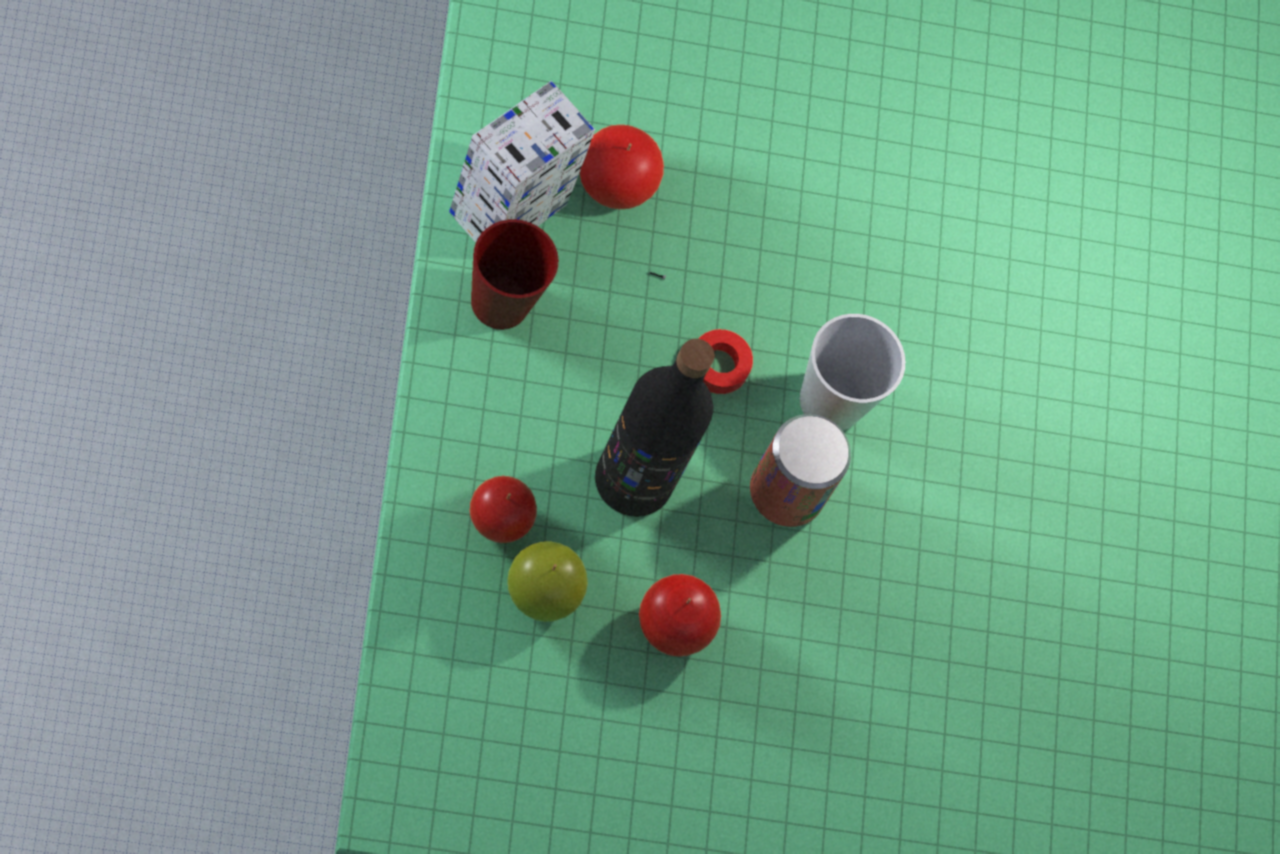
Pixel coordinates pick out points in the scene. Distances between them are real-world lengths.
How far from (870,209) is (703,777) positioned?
24.29 inches

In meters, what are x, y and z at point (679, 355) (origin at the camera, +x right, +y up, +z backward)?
(0.034, 0.062, -2.951)

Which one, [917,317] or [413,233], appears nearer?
[917,317]

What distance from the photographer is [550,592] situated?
3099mm

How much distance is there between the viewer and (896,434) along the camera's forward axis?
3292 mm

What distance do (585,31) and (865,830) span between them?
84.8cm

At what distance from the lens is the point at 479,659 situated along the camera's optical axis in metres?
3.129

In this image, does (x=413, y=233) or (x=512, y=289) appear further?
(x=413, y=233)

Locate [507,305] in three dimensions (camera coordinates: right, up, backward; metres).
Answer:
(-0.124, 0.113, -3.183)

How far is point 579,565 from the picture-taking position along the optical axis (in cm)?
311.9

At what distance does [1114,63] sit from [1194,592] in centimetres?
57.3

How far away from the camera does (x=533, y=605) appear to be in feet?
10.188

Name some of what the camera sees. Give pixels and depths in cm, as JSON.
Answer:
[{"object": "can", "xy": [800, 470], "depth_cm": 313.8}, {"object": "bottle", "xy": [657, 433], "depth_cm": 303.4}]

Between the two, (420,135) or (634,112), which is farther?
(420,135)

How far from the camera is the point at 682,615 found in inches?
122.37

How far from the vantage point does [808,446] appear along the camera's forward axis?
123.95 inches

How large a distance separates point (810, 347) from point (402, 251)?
1101mm

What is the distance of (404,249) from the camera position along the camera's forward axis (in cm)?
430.0
